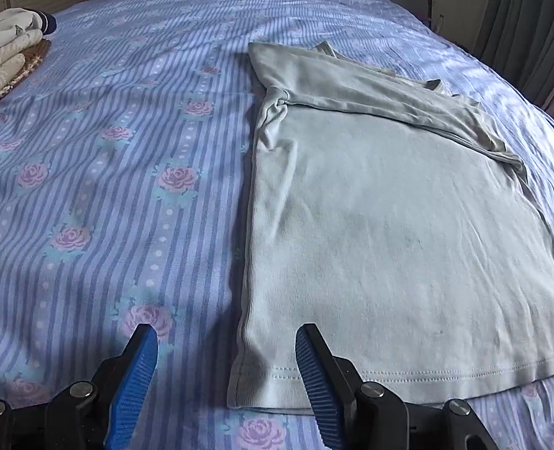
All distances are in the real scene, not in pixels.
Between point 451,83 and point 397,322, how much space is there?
1.566ft

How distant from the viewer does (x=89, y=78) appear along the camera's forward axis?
0.239 m

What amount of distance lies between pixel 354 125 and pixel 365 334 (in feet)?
0.584

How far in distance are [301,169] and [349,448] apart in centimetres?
16.6

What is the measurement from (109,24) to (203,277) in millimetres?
520

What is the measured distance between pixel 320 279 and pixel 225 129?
0.424ft

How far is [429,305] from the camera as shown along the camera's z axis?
16.2 cm

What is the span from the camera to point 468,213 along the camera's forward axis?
0.219m

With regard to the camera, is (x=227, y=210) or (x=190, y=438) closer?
(x=190, y=438)

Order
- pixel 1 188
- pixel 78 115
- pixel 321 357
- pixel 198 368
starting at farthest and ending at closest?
pixel 78 115
pixel 1 188
pixel 198 368
pixel 321 357

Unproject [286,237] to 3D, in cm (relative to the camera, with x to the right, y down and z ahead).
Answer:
(0.5, 0.6, 16.5)

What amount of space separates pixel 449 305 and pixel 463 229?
0.071 m

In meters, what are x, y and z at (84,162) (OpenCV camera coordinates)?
(-0.122, -0.044, 0.171)

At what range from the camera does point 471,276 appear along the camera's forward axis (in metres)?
0.183

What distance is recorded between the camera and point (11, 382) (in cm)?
8.6

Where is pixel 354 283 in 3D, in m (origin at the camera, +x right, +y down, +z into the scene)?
(0.041, 0.030, 0.158)

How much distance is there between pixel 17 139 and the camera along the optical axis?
0.182 meters

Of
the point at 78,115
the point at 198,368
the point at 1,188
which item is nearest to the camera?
the point at 198,368

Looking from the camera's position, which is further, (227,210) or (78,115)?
(78,115)

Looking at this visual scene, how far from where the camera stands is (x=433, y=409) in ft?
0.234

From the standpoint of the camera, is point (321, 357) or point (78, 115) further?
point (78, 115)

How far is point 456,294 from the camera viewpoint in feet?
0.561

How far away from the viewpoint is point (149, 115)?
0.700 ft
